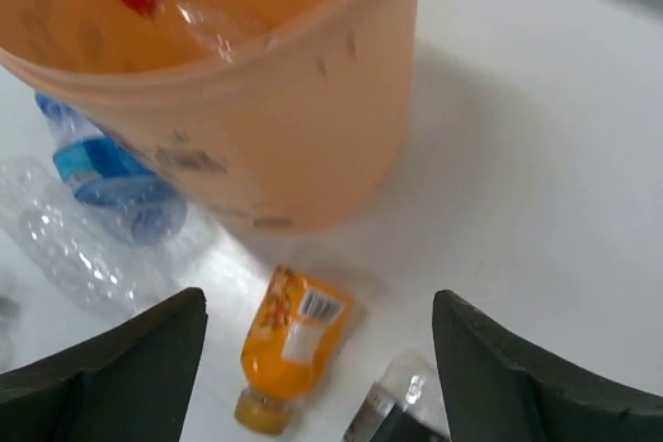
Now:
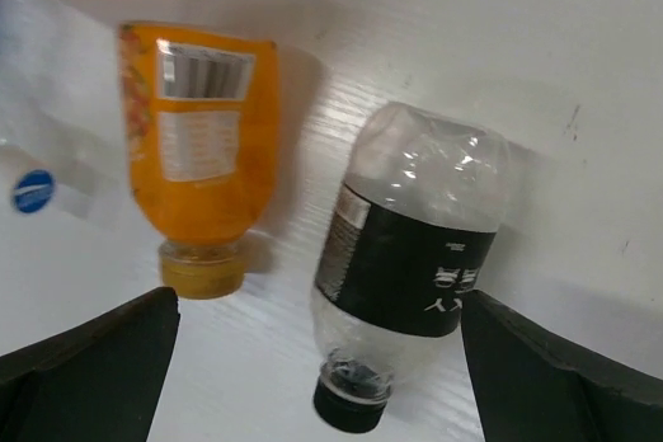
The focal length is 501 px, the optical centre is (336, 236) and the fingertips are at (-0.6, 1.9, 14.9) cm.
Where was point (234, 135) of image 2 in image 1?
[318, 342]
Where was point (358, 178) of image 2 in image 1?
[388, 386]
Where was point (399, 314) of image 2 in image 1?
out of view
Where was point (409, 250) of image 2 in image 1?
[409, 434]
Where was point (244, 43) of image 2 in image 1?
[342, 295]
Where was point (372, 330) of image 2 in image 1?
out of view
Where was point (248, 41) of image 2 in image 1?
[343, 294]
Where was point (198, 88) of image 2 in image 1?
[318, 314]
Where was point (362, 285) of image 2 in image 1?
out of view
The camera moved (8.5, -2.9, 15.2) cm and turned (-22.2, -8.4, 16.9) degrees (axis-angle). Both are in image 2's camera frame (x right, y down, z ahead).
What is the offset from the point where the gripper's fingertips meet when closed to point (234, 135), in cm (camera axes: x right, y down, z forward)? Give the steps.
In image 1: (318, 342)
Lens distortion: small
Without the rotation = (318, 342) rotated by (22.2, 8.4, -16.9) degrees = (394, 138)
Parallax in x = 394 - 234 = 160 px
Pixels from centre = 394 - 336 = 58 px
Depth = (focal length * move right - pixels from centre * move ahead) / parallax = (501 * 8.5 - 58 * 15.2) / 160 = (4258.5 - 881.6) / 160 = 3376.9 / 160 = 21.1 cm
Right of the camera = (x - centre x) * depth / focal length = (234 - 336) * 21.1 / 501 = -4.3 cm
Down from the camera = (y - centre y) * depth / focal length = (135 - 236) * 21.1 / 501 = -4.3 cm
Offset = (right, down, depth) - fingertips = (-4.3, -4.3, 21.1) - (-0.6, 1.9, 14.9) = (-3.7, -6.2, 6.2) cm
Is that point where the fingertips would close? no
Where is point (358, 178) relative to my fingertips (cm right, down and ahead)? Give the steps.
In image 1: (388, 386)
Lens distortion: small
Without the rotation = (388, 386) rotated by (22.2, 8.4, -16.9) degrees = (474, 159)
Parallax in x = 474 - 358 = 116 px
Pixels from centre = 474 - 336 = 138 px
Depth = (focal length * move right - pixels from centre * move ahead) / parallax = (501 * 8.5 - 138 * 15.2) / 116 = (4258.5 - 2097.6) / 116 = 2160.9 / 116 = 18.6 cm
Right of the camera = (x - centre x) * depth / focal length = (358 - 336) * 18.6 / 501 = 0.8 cm
Down from the camera = (y - centre y) * depth / focal length = (178 - 236) * 18.6 / 501 = -2.2 cm
Offset = (right, down, depth) - fingertips = (0.8, -2.2, 18.6) - (-0.6, 1.9, 14.9) = (1.4, -4.1, 3.7) cm
Is that point where the fingertips would close? no
